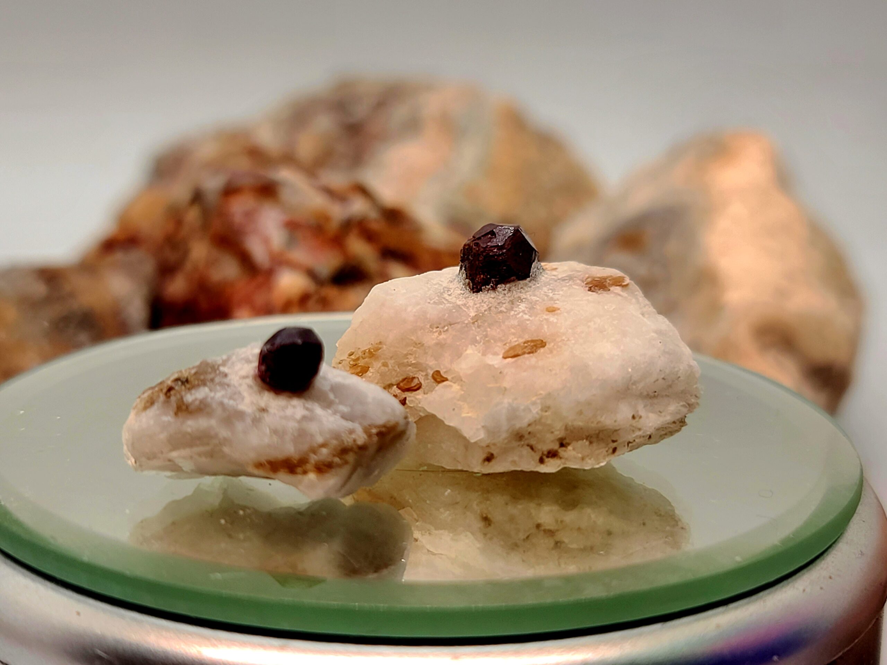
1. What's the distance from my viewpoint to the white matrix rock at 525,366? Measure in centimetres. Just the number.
11.0
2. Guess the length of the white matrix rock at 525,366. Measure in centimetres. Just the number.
2.9
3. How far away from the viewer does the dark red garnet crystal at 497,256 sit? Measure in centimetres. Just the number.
11.8
